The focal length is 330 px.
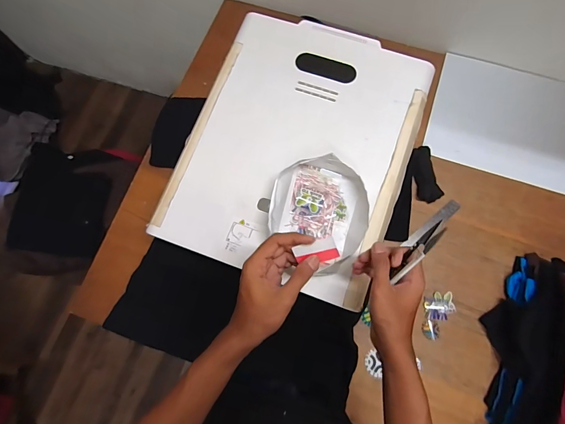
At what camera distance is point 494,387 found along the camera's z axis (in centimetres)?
65.6

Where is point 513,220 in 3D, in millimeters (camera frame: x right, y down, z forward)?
(507, 18, 728)

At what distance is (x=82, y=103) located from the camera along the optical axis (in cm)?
178.2

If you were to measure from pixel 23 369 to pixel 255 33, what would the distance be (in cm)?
155.3

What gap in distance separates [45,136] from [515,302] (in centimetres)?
207.1

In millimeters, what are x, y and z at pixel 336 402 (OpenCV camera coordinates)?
(104, 365, 637)

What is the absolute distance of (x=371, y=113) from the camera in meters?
0.629

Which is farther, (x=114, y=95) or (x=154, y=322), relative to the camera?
(x=114, y=95)

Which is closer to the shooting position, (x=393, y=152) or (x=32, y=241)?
(x=393, y=152)

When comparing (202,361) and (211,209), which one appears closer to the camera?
(202,361)

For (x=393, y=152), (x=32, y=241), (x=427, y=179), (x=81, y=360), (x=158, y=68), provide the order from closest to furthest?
(x=393, y=152) < (x=427, y=179) < (x=32, y=241) < (x=81, y=360) < (x=158, y=68)

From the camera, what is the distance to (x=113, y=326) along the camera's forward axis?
2.283ft

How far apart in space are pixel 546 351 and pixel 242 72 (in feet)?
2.479

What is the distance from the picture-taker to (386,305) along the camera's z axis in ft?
1.350

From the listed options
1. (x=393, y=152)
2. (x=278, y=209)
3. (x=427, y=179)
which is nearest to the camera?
(x=278, y=209)

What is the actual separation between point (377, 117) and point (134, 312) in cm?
62.3

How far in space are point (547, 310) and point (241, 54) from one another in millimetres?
750

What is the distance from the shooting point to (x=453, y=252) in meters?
0.738

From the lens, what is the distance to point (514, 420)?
1.943ft

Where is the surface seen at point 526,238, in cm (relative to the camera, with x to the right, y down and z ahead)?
(54.4, 6.0, 73.9)

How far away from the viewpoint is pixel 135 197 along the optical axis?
2.559ft

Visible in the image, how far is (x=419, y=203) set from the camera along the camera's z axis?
0.755 metres

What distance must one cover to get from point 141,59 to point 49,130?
0.603 metres
